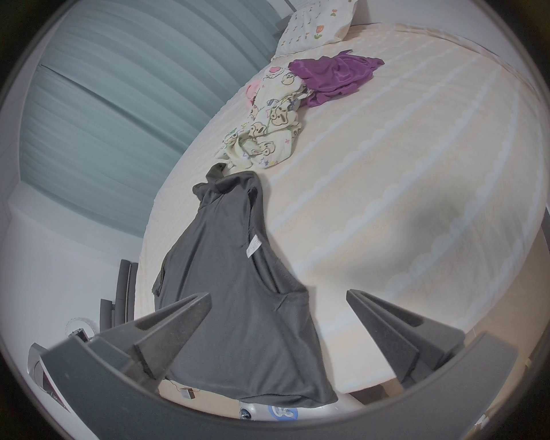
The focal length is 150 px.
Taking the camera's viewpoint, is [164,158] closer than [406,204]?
No

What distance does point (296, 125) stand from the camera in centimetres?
25.6

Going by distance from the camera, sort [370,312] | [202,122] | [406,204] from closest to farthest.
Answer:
[370,312]
[406,204]
[202,122]

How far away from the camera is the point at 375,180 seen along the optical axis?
0.16 m

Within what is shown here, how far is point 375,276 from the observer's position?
4.96 inches

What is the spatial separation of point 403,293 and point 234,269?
0.762 feet

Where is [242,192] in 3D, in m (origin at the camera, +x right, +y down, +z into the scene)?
(-0.063, -0.055, 0.292)

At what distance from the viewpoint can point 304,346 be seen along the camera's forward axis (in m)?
0.12

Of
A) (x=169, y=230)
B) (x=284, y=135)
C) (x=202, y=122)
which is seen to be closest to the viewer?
(x=284, y=135)

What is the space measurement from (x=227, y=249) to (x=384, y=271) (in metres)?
0.24

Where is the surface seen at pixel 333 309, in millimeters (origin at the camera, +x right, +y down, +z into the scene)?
(63, 95, 138)

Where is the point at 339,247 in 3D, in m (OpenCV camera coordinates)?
(0.074, 0.031, 0.159)

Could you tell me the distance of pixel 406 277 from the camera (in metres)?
0.11

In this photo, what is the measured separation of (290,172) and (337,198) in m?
0.10

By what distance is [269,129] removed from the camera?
25.5 centimetres

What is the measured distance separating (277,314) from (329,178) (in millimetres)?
190

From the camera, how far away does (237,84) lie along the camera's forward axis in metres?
1.04

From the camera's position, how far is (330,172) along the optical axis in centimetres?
20.0

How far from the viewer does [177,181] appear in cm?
79.5

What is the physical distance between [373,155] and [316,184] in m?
0.09

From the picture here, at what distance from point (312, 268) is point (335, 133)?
0.21m

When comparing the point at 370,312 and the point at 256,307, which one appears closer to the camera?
the point at 370,312

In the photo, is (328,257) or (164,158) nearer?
(328,257)
